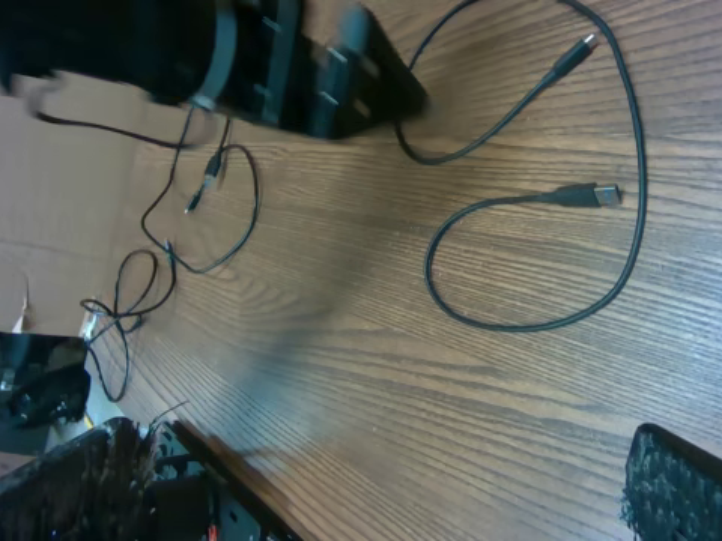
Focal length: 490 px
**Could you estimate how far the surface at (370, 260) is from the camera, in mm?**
436 mm

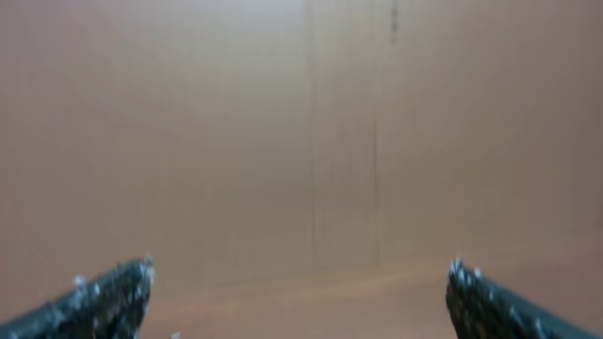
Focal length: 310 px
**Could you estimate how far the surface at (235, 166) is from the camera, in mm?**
619 mm

